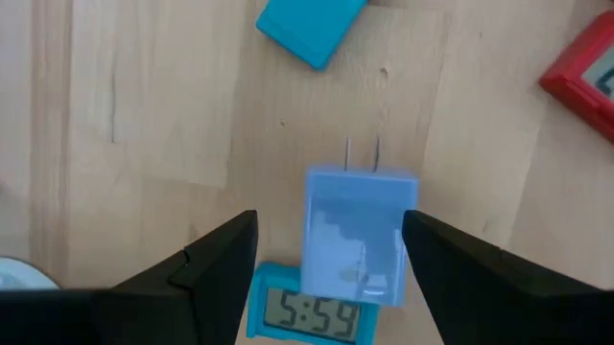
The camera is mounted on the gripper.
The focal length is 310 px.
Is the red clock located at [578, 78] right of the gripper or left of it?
right

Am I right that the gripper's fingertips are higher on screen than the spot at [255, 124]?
no

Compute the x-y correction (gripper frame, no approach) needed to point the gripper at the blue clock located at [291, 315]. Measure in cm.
1.7 centimetres left, then 6.0 centimetres down

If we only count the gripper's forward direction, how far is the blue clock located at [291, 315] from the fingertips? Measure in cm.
approx. 1.7 centimetres

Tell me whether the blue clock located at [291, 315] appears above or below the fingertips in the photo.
below

